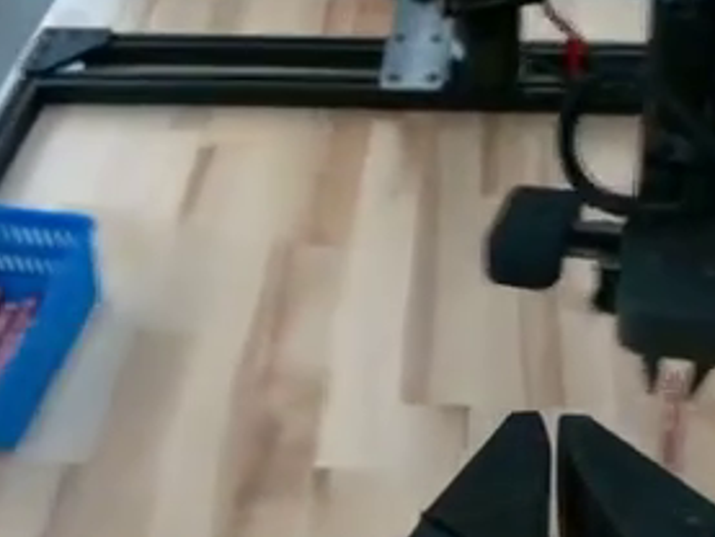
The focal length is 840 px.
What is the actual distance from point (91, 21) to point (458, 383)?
50.0cm

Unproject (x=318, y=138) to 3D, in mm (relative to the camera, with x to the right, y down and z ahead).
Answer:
(-28, -102, 675)

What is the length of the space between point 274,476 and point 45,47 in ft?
1.502

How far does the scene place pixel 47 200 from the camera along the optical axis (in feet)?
2.150

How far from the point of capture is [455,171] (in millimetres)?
636

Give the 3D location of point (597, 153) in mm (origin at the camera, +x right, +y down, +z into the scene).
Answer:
(187, -89, 635)

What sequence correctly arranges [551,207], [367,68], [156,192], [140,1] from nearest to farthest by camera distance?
1. [551,207]
2. [156,192]
3. [367,68]
4. [140,1]

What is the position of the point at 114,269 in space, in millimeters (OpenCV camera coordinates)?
(-163, 2, 601)

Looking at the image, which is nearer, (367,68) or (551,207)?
(551,207)

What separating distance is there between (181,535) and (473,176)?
32.6cm

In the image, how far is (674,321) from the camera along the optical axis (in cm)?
31.0

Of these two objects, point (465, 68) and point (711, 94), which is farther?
point (465, 68)

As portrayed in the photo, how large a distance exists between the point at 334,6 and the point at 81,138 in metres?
0.251

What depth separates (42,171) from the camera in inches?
26.61

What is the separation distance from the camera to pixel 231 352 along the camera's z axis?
54.4cm

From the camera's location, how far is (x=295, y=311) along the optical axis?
56.0 centimetres

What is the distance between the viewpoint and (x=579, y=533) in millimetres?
84

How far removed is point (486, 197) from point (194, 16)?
13.31 inches

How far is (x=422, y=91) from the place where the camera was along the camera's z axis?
676 mm

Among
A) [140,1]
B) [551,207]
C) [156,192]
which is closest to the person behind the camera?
[551,207]

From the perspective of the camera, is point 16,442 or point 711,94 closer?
point 711,94

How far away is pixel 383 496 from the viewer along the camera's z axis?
18.33 inches

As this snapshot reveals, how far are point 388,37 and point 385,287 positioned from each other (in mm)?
259
